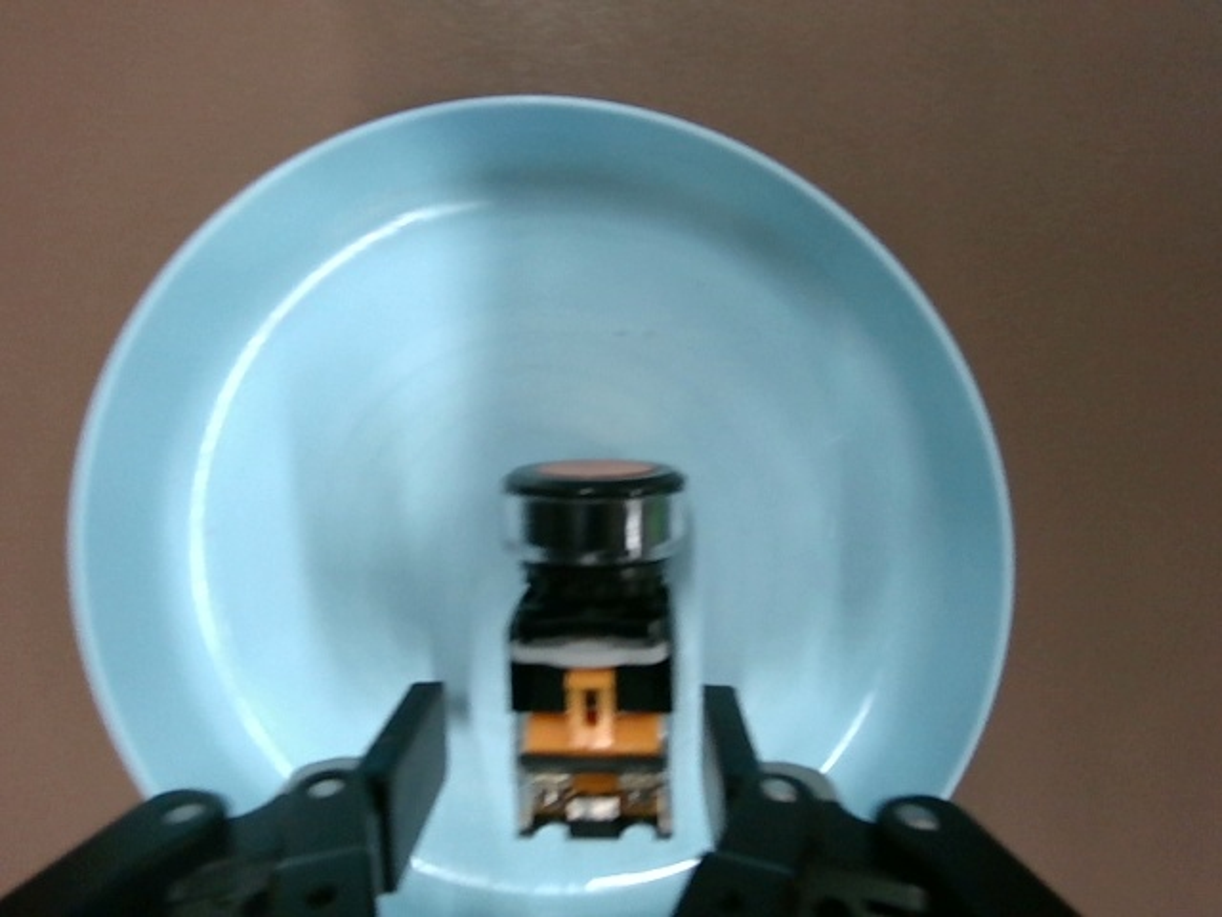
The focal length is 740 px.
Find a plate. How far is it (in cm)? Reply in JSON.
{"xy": [478, 287], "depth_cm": 14.8}
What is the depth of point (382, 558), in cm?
15.6
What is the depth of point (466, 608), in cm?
15.6
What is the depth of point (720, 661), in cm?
15.7
